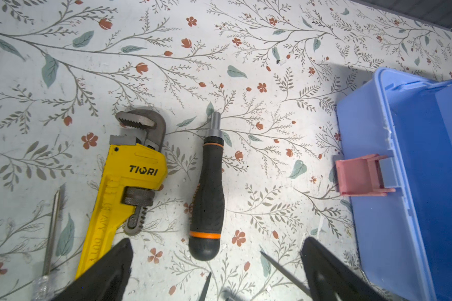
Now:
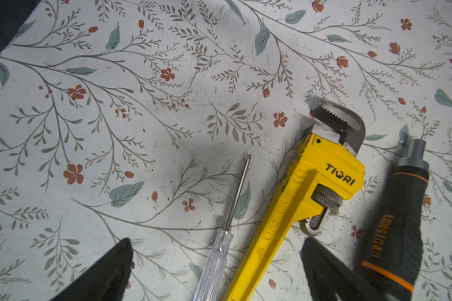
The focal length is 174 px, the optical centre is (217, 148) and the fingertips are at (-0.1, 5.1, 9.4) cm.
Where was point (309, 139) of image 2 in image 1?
[109, 151]
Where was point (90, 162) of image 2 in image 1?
out of view
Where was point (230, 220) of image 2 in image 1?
[48, 262]
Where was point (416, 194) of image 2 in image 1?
[212, 159]
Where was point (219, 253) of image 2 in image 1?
out of view
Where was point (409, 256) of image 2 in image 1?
[207, 212]
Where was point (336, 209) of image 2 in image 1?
[148, 202]
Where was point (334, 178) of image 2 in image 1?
[138, 176]
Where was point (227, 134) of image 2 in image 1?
[30, 177]
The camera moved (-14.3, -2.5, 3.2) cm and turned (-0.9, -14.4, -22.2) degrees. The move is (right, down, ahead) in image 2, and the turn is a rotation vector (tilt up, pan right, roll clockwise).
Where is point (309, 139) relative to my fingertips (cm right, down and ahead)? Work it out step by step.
In image 1: (109, 151)
Lens distortion: small
With the camera's turn undone = (109, 151) rotated by (0.9, 14.4, 22.2) degrees = (168, 119)
Parallax in x = 168 - 309 = -141 px
Pixels from centre = 168 - 217 = -49 px
Depth = (focal length * move right - pixels from centre * move ahead) / parallax = (174 * (-14.3) - (-49) * 3.2) / (-141) = (-2488.2 - (-156.8)) / (-141) = -2331.4 / (-141) = 16.5 cm
Right of the camera = (x - centre x) * depth / focal length = (309 - 217) * 16.5 / 174 = 8.7 cm
Down from the camera = (y - centre y) * depth / focal length = (139 - 148) * 16.5 / 174 = -0.9 cm
Offset = (right, down, depth) - fingertips = (8.7, -0.9, 16.5) - (-0.1, 5.1, 9.4) = (8.8, -6.0, 7.1) cm
If I closed now, would that point be between the fingertips? no
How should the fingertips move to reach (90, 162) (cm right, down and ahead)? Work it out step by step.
In image 1: out of view, so can't triangulate
Estimated depth ~ 16.4 cm
Right of the camera = (x - centre x) * depth / focal length = (90 - 217) * 16.4 / 174 = -12.0 cm
Down from the camera = (y - centre y) * depth / focal length = (162 - 148) * 16.4 / 174 = 1.3 cm
Offset = (right, down, depth) - fingertips = (-12.0, 1.3, 16.4) - (-0.1, 5.1, 9.4) = (-11.9, -3.8, 7.0) cm
If I closed now, would that point be between the fingertips? no
